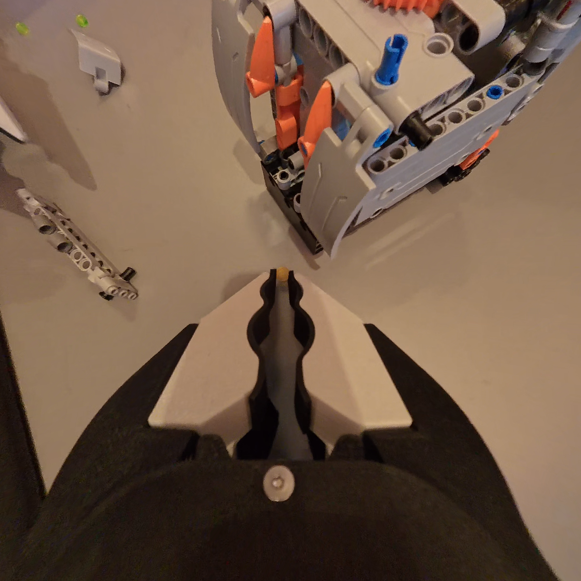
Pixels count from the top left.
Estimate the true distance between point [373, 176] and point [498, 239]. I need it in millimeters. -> Just about 113mm.
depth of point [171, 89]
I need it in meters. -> The camera is 0.194m from point [171, 89].
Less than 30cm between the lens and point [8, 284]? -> yes
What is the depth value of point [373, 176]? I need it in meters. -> Around 0.094m.
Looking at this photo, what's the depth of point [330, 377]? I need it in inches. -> 2.9in.
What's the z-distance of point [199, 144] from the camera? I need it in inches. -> It's 7.2in away.
